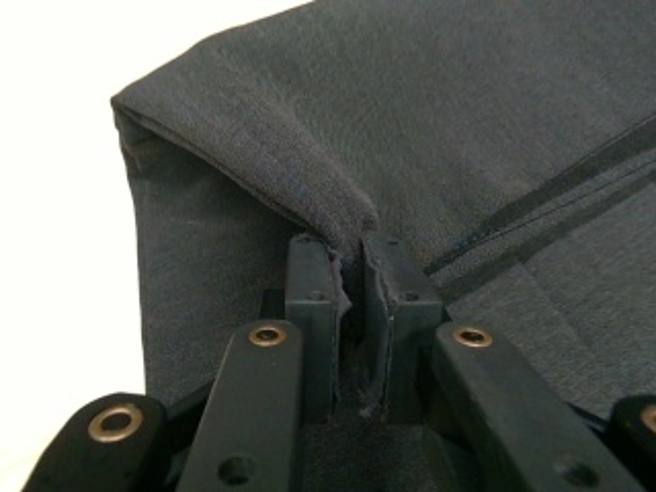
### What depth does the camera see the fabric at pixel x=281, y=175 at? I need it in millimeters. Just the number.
126

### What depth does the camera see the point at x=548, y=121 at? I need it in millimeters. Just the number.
158

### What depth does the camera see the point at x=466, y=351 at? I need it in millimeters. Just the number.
70

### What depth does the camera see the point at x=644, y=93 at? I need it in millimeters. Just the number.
165

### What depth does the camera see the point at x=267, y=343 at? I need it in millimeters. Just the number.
71

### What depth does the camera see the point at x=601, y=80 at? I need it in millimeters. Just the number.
168

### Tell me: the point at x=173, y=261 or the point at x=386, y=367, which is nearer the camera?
point at x=386, y=367

